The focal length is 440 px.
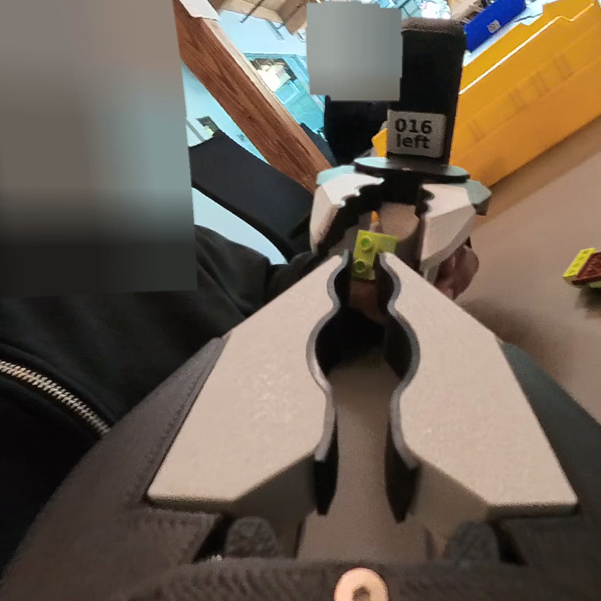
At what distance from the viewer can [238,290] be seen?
43.2 cm

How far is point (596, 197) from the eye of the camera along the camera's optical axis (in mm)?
293

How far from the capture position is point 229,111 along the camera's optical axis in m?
1.905

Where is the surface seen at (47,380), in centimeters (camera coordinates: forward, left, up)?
(23.6, 11.9, -3.9)

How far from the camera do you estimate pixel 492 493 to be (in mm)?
61

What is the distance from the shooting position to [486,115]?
1.352 feet

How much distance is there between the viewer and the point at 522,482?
0.205 ft

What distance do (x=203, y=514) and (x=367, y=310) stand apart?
25.8cm

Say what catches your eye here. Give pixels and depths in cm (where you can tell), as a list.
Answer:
- small lime-green plastic brick [368, 253]
- yellow plastic bin [538, 88]: 38.7 cm

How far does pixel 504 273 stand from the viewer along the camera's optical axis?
308 millimetres

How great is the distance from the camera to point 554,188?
349mm

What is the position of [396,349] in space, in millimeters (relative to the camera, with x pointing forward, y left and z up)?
(104, -24, -12)
